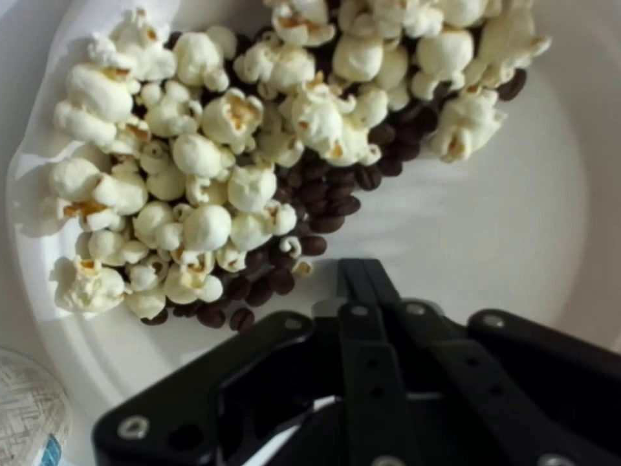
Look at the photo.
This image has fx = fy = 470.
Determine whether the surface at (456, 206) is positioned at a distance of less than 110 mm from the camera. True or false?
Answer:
False.
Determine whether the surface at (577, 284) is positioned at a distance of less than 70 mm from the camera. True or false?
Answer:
False.
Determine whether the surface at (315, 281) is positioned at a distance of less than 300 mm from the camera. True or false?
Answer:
True.
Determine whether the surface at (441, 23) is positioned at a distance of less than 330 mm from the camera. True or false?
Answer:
True.
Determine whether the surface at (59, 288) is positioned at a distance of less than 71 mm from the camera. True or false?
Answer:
False.
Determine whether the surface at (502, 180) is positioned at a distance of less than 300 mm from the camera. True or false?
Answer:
True.
